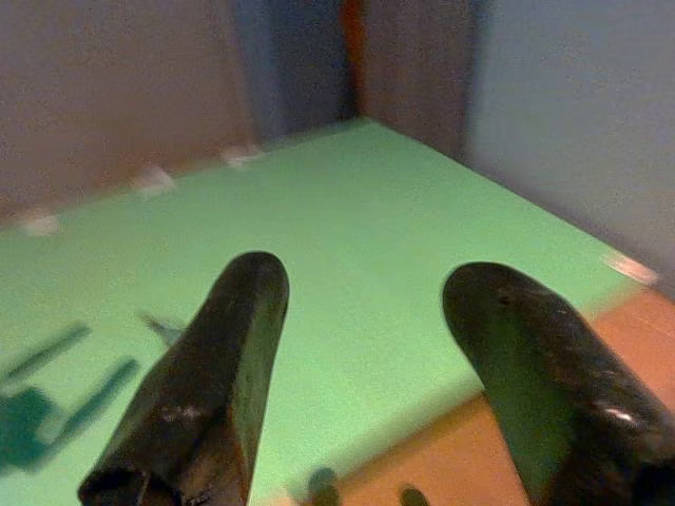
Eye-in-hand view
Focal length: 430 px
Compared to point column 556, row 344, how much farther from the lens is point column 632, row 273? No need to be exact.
Around 0.27 metres deeper.
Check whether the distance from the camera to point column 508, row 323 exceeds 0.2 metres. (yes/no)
No
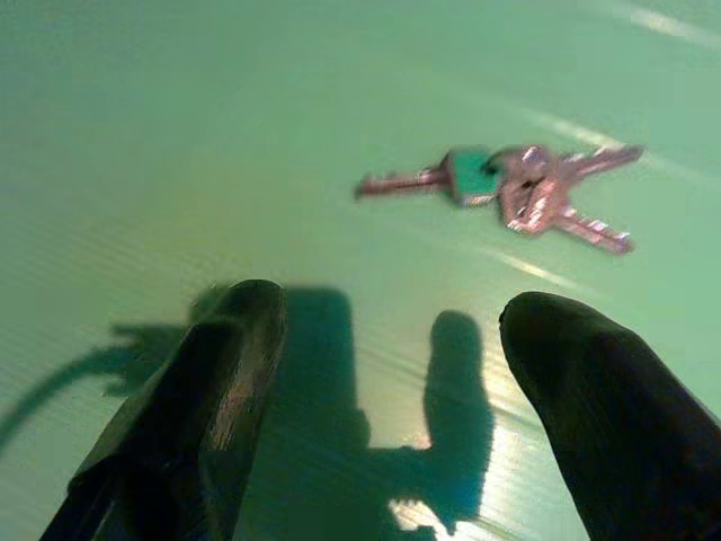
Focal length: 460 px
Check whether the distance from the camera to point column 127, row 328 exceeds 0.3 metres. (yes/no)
No
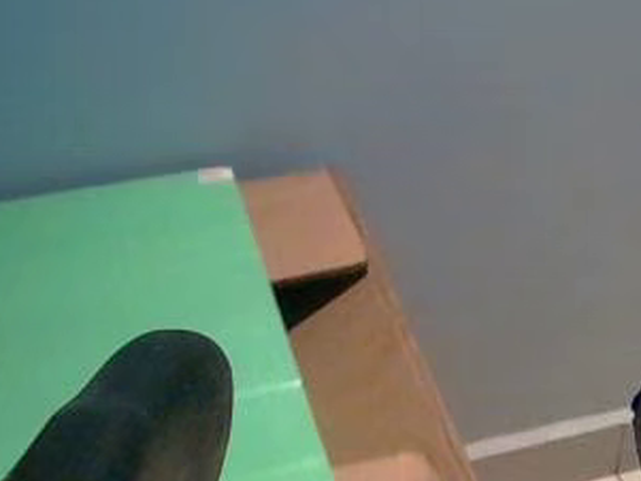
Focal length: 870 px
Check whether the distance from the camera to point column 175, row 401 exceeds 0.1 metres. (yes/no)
No
